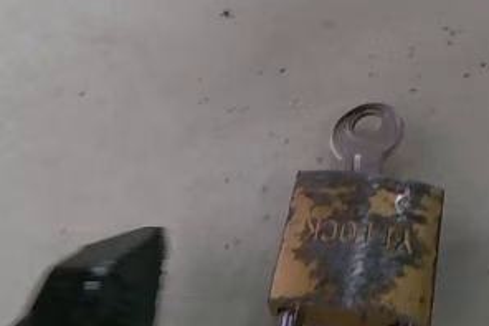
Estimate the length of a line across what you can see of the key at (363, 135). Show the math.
Real span ~ 1.1 cm
Endpoints: (339, 121), (391, 152)
Span in the image = sqrt((391 - 339)**2 + (152 - 121)**2) = 61 px
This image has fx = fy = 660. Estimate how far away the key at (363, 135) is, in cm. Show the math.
Distance from the camera = focal length * real span / span in the image = 660 * 1.1 / 61 = 11.9 cm
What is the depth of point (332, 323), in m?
0.09
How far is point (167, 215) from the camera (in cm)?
10.7
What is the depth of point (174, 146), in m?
0.11
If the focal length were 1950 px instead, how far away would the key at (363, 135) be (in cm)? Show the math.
Distance from the camera = focal length * real span / span in the image = 1950 * 1.1 / 61 = 35.2 cm
